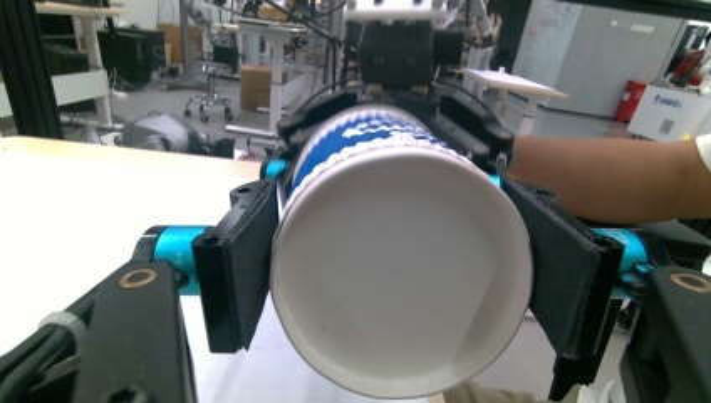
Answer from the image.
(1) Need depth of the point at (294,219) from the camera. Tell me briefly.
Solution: It's 82 mm away.
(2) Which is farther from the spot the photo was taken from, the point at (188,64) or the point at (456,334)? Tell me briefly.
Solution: The more distant is the point at (188,64).
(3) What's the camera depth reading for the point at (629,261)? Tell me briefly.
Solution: 75 mm from the camera.
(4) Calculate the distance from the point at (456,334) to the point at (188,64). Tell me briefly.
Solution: Roughly 4981 mm.
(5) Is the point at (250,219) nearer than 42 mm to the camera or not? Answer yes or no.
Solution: No
